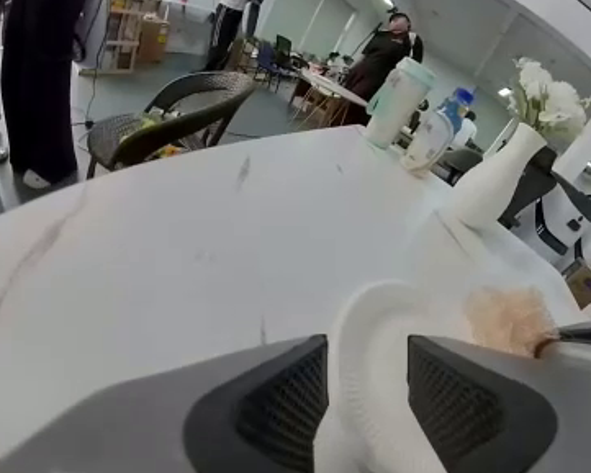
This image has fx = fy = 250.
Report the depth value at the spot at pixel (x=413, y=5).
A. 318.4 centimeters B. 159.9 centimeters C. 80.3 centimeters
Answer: A
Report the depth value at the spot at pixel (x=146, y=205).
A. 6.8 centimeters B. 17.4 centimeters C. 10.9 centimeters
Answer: B
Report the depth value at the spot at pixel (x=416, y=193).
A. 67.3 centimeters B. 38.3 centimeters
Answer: B
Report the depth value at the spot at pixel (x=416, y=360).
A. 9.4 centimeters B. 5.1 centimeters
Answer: A
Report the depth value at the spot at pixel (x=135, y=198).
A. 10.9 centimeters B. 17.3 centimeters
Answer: B
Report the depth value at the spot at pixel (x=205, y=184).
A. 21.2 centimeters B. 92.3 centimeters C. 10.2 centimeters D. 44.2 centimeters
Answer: A
